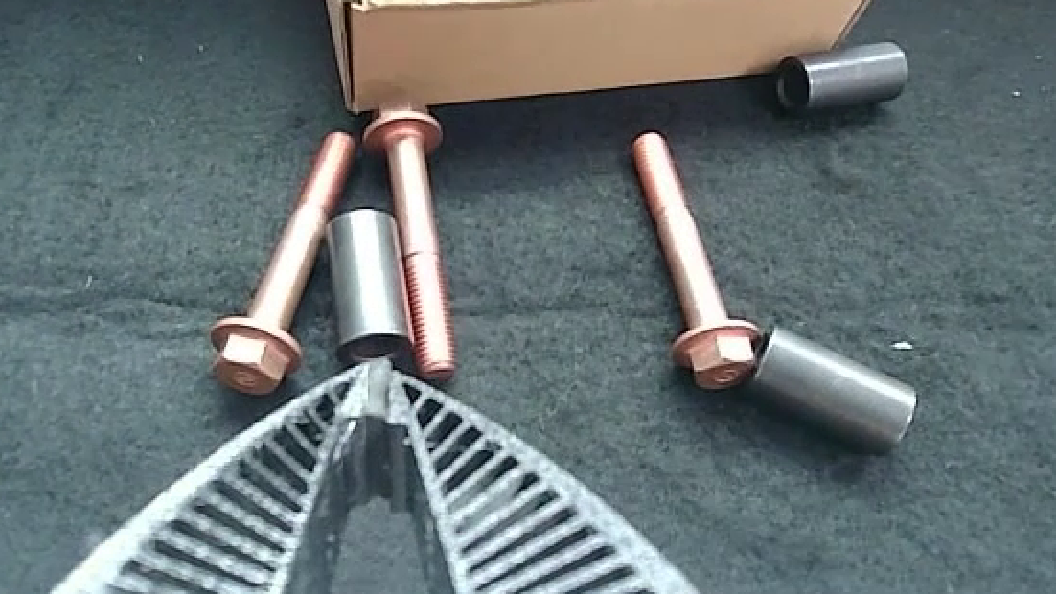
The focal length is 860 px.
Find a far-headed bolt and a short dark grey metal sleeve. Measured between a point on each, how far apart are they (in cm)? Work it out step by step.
Far-headed bolt: at (713, 345), depth ~ 21.7 cm
Short dark grey metal sleeve: at (849, 399), depth ~ 21.0 cm
Gap in the image plane ~ 3.3 cm
Depth gap = 21.7 - 21.0 = 0.7 cm
Straight-line distance = sqrt(gap in the image plane**2 + depth gap**2) = sqrt(3.3**2 + 0.7**2) = 3.4 cm
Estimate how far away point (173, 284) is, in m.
0.239
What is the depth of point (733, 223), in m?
0.258
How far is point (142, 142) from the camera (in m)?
0.272
